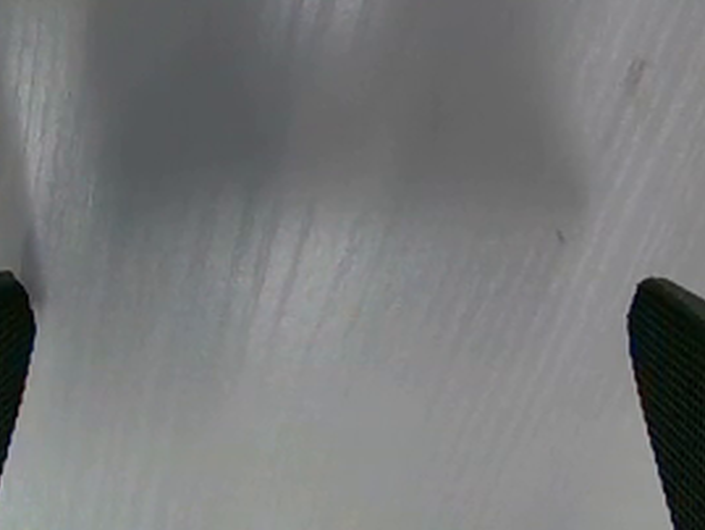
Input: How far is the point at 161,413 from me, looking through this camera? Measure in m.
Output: 0.169 metres
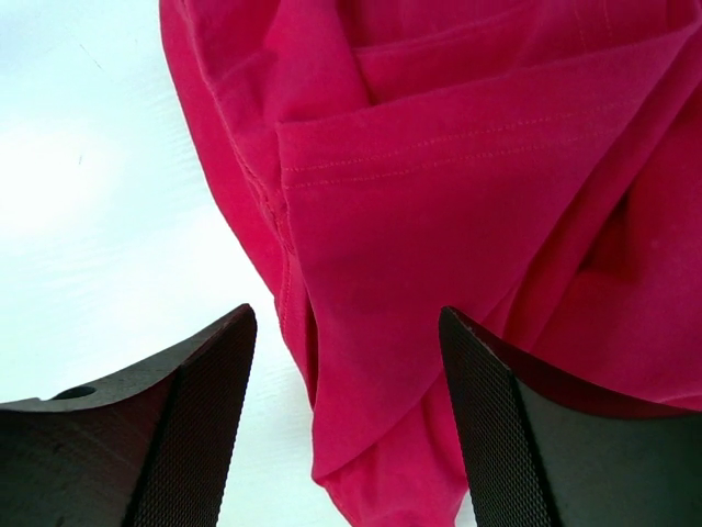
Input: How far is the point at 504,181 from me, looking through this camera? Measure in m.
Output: 0.135 metres
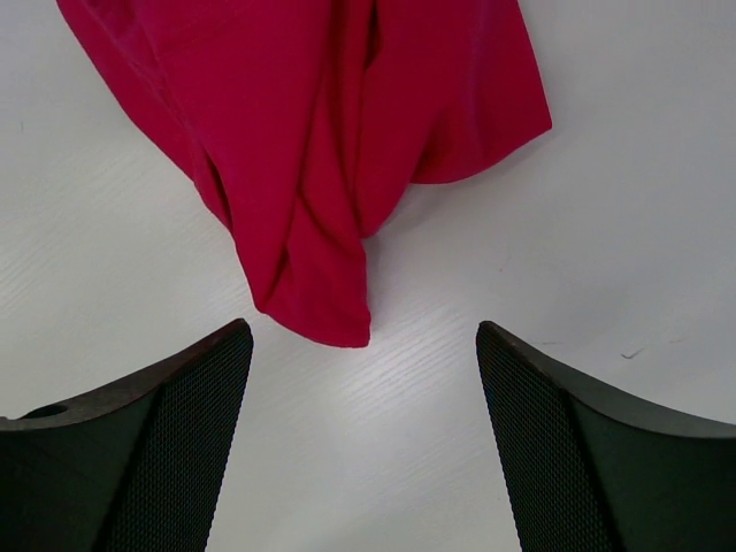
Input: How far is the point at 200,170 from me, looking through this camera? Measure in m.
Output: 0.284 metres
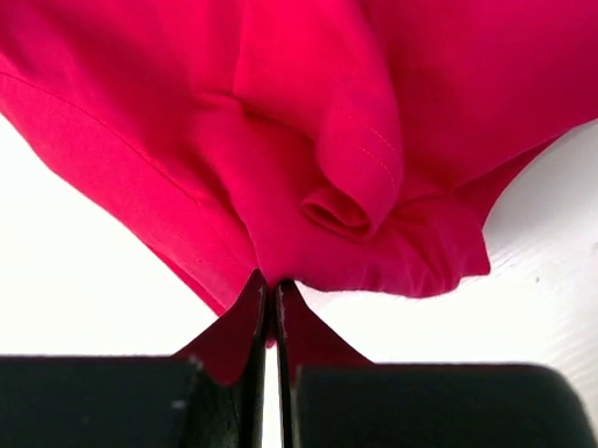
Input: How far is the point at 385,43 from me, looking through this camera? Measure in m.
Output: 0.192 metres
